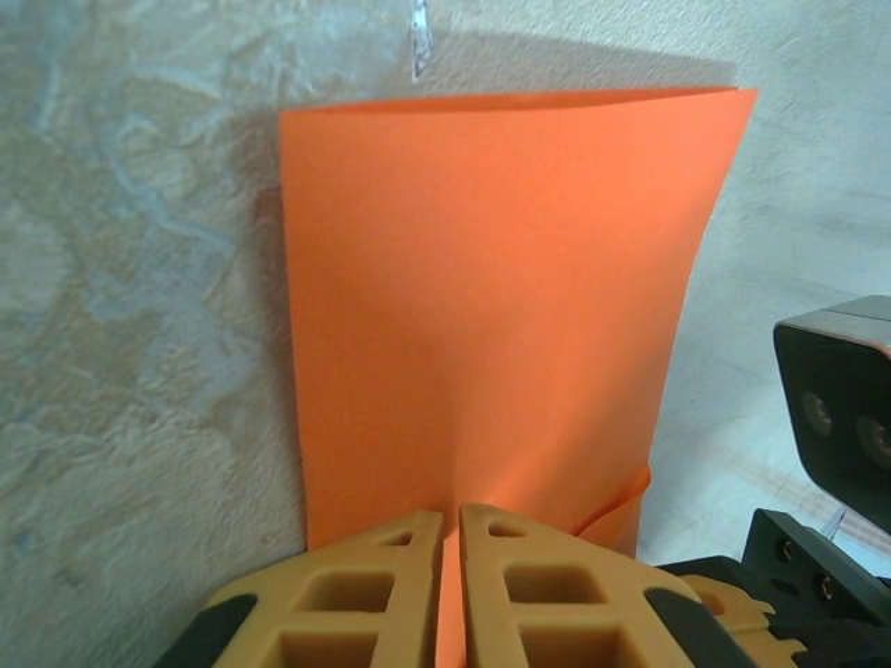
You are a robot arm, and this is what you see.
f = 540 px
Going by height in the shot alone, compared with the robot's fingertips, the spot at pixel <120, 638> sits lower.
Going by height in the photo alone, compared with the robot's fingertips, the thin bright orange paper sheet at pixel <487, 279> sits higher.
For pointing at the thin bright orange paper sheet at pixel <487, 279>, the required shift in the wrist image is up.
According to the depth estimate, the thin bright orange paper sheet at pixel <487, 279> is 3 in from the camera.
